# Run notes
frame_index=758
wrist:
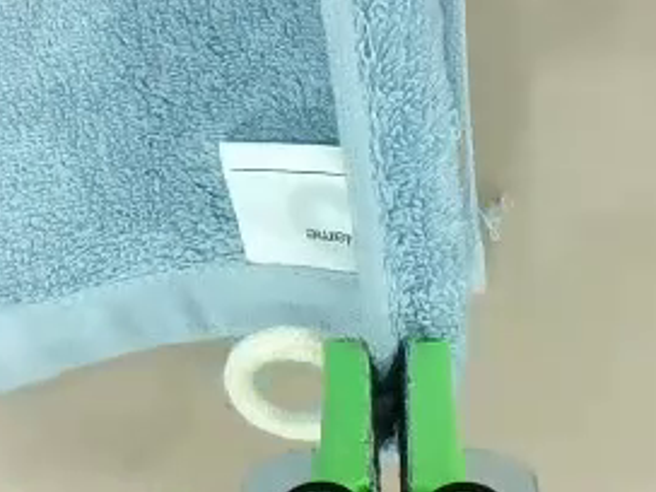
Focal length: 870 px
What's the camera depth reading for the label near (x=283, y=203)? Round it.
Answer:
about 8 inches
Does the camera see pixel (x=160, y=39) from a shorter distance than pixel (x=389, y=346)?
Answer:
no
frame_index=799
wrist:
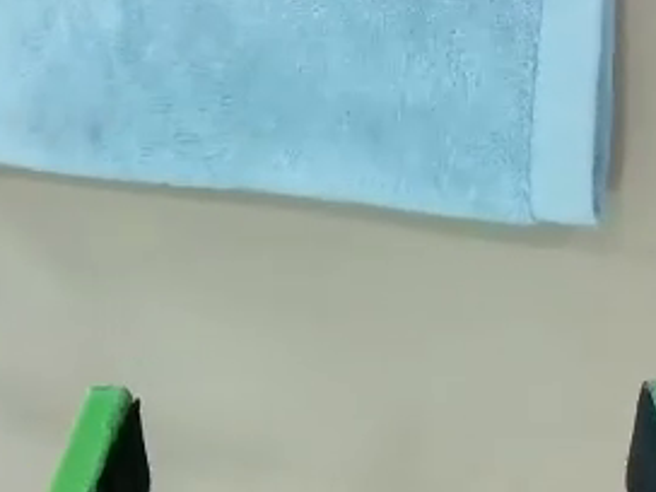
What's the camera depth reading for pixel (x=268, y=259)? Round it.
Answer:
about 13 inches
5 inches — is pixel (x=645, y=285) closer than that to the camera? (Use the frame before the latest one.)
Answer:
no
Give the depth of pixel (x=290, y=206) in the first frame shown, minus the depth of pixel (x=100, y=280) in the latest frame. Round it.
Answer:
-7 inches
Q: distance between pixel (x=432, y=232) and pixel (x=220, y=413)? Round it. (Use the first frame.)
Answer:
about 4 inches
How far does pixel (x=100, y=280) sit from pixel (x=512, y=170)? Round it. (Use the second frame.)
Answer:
about 8 inches
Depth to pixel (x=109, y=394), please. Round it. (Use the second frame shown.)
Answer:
about 5 inches
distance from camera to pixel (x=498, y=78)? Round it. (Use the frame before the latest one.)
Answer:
about 8 inches
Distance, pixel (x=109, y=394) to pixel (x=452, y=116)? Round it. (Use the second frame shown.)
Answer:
about 7 inches
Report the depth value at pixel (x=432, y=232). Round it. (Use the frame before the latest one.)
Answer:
about 6 inches
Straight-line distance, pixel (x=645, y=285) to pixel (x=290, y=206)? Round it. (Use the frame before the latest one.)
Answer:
about 4 inches
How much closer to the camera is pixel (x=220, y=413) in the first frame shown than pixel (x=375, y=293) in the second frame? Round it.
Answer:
4 inches
